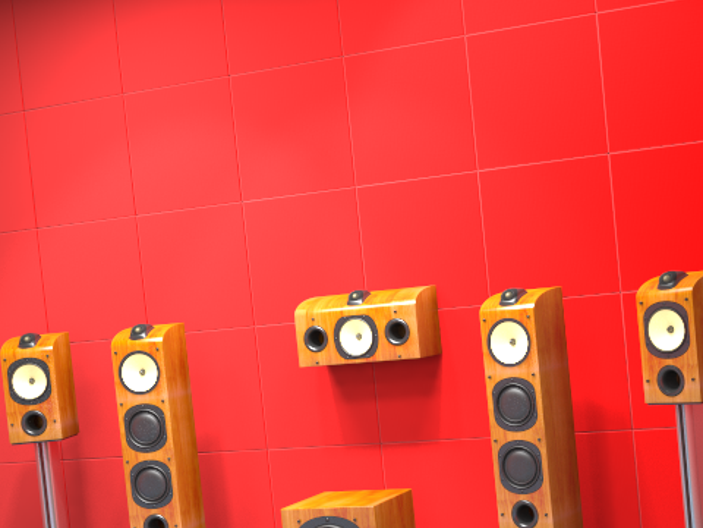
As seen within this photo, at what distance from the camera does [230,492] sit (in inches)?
209

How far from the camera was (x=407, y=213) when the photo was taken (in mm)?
4980

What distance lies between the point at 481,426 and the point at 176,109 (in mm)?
1796

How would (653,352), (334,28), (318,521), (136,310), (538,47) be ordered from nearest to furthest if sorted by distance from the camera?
(653,352) → (318,521) → (538,47) → (334,28) → (136,310)

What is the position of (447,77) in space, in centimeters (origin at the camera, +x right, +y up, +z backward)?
(36, 69, -491)

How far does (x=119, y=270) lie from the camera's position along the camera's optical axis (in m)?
5.52

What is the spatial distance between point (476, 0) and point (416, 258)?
98 centimetres

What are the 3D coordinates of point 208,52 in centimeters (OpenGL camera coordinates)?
(-57, 84, -533)

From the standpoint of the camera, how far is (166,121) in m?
5.42

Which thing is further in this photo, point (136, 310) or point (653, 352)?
point (136, 310)

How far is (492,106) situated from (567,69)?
31 cm

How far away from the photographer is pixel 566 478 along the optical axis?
429 centimetres

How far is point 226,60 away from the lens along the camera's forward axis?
5.30 m

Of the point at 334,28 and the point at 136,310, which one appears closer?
the point at 334,28

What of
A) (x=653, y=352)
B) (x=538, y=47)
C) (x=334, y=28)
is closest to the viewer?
(x=653, y=352)

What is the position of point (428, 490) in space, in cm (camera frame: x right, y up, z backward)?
(30, -87, -495)

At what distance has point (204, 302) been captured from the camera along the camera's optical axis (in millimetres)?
5355

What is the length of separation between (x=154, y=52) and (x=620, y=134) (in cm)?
197

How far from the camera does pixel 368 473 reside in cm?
506

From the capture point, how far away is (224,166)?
5306mm

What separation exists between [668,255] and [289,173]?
1.54 m

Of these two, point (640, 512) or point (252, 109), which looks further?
point (252, 109)

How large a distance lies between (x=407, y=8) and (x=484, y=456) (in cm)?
171
